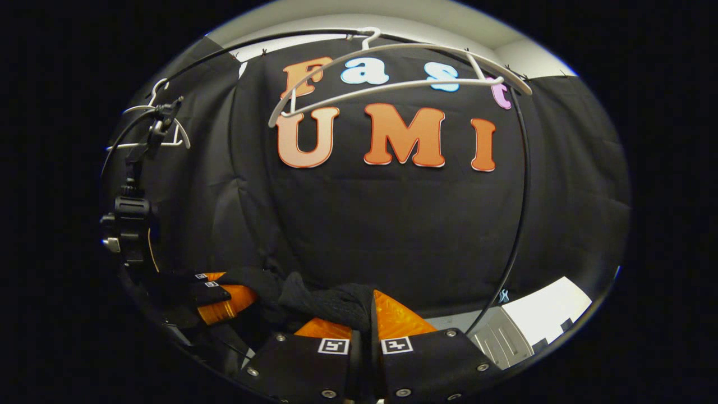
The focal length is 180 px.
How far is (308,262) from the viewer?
2.792ft

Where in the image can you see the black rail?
(526, 184)

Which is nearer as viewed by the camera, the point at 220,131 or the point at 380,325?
the point at 380,325

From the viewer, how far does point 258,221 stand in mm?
786

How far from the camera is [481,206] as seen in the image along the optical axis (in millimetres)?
784

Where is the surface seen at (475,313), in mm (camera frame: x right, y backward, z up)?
(904, -936, -947)

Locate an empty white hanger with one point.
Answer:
(392, 73)

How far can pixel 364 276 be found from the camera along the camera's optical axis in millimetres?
870

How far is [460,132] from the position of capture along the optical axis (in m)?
0.715

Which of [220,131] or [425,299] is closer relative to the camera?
[220,131]

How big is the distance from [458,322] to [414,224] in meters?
0.982

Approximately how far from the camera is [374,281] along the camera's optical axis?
2.878 ft

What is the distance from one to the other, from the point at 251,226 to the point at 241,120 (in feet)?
2.081

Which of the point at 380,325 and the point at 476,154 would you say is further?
the point at 476,154

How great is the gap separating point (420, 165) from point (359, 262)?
606 millimetres

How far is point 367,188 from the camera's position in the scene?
2.597 ft

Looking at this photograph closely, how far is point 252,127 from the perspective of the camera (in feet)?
2.306

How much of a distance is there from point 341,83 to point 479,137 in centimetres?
76.7

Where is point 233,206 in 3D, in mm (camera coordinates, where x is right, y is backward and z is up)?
(-619, -721, 1)
